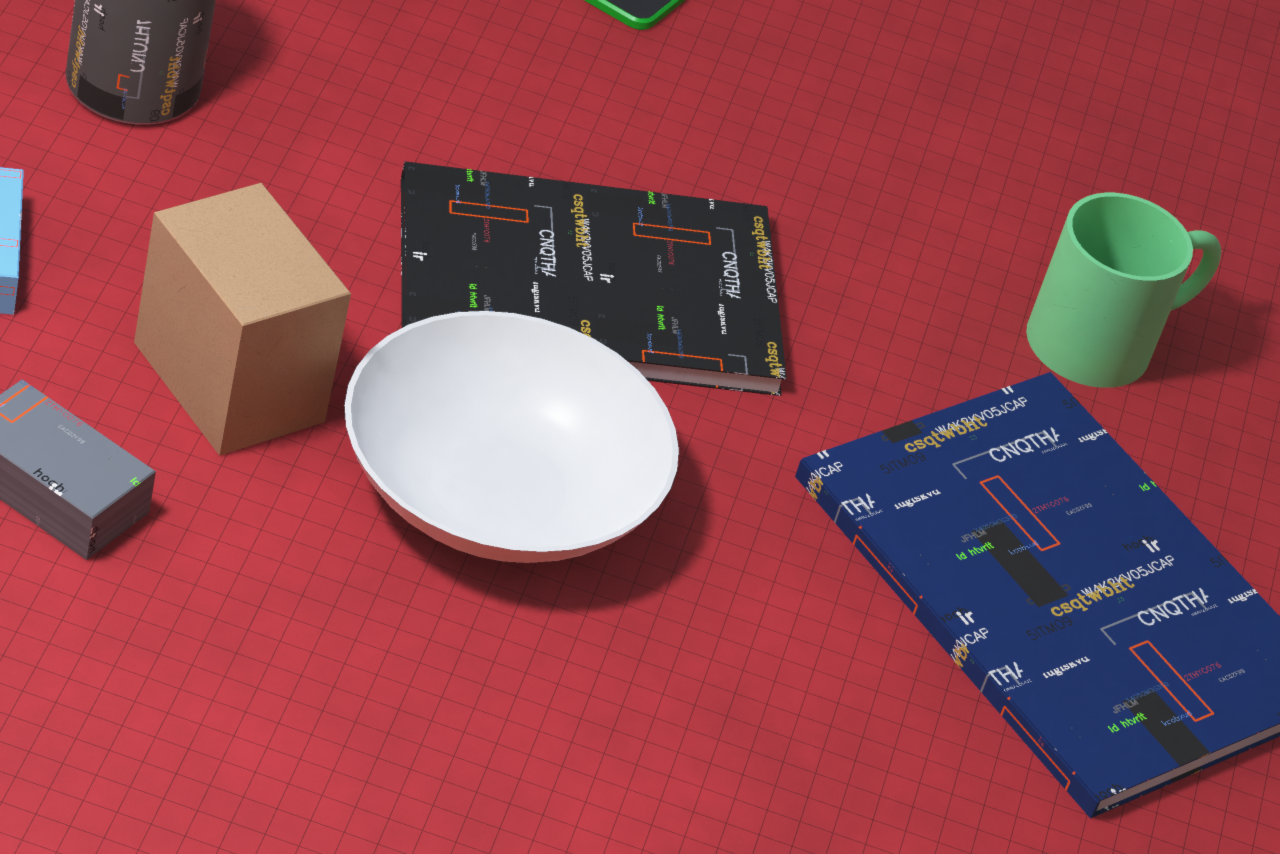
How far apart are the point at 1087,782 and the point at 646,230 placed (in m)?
0.416

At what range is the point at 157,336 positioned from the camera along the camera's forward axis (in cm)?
189.9

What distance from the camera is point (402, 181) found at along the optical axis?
2.056m

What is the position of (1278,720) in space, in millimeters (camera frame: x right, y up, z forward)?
(317, -146, 1880)

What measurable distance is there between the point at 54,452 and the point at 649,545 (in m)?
0.301

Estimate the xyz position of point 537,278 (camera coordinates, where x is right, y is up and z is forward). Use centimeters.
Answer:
(-5.4, 7.9, 200.3)

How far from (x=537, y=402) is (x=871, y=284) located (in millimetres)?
237

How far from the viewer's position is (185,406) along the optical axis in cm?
189.5

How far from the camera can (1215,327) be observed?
211.0 cm

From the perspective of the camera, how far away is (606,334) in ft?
6.505

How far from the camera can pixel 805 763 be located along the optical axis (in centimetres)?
181.3

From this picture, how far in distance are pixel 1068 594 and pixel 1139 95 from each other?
0.446 metres

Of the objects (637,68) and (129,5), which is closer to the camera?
(129,5)

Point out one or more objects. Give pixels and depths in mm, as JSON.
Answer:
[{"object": "box", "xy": [67, 473], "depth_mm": 1808}, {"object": "book", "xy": [1062, 587], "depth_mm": 1916}]

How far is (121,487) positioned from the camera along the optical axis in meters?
1.809

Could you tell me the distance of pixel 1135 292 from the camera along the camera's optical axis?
6.578 feet

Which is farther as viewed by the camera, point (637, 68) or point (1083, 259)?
point (637, 68)

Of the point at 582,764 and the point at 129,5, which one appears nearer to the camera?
the point at 582,764
